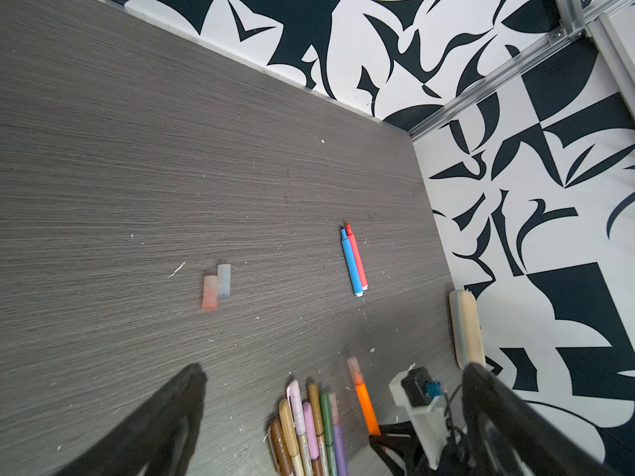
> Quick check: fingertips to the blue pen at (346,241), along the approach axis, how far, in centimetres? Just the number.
36.9
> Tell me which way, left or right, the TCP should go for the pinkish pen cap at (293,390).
left
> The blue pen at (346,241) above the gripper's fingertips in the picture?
yes
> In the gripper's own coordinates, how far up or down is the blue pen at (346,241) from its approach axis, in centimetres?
down by 15.3
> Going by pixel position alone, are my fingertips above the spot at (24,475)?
yes
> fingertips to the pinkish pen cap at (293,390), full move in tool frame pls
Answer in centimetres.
left by 4.6; down by 24.5; forward by 16.1
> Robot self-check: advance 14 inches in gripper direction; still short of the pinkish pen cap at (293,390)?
no
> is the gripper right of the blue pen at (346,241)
no
